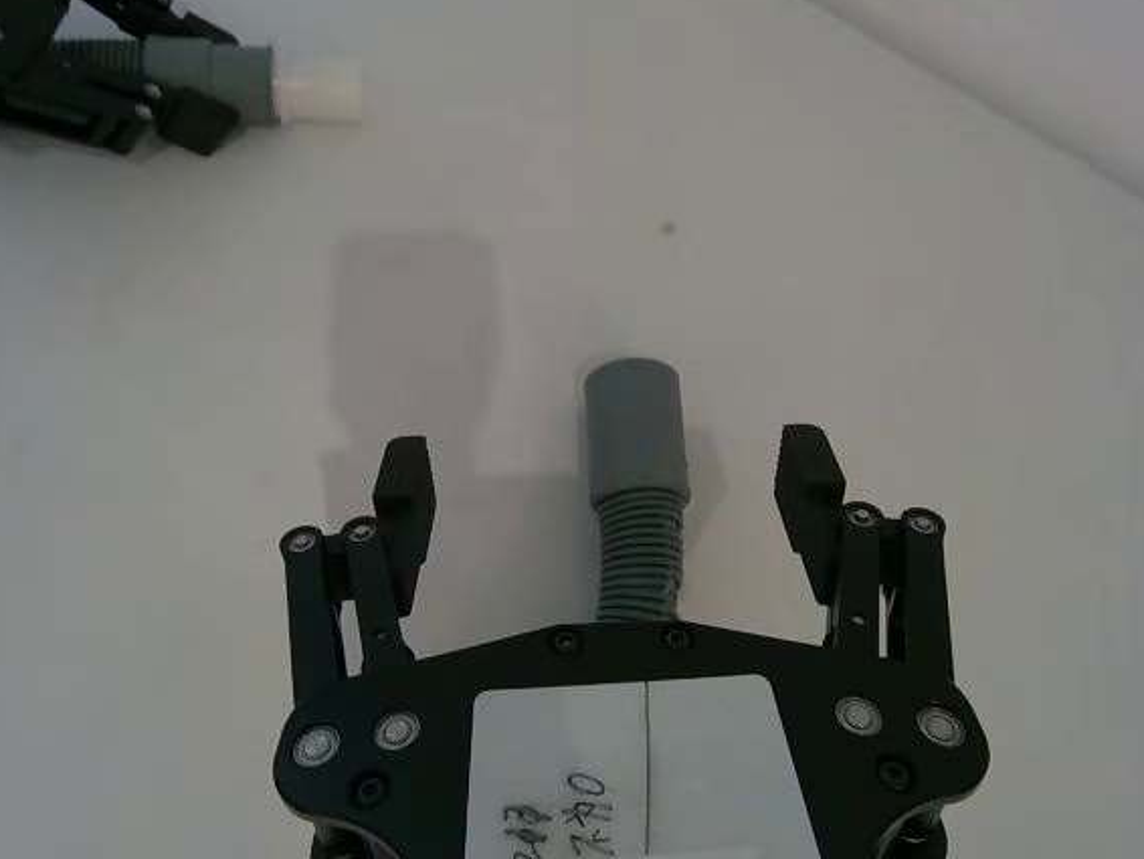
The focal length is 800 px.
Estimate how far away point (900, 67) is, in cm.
38.7
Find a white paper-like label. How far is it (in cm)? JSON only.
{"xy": [674, 769], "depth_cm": 10.0}
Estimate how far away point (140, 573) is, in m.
0.230
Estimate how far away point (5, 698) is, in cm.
21.1
